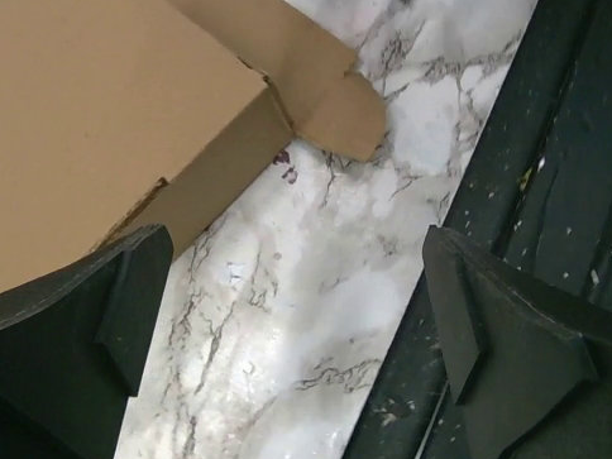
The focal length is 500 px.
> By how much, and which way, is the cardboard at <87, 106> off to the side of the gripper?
99 millimetres left
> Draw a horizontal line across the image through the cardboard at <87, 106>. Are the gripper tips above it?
no
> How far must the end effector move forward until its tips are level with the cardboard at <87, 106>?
~90 millimetres
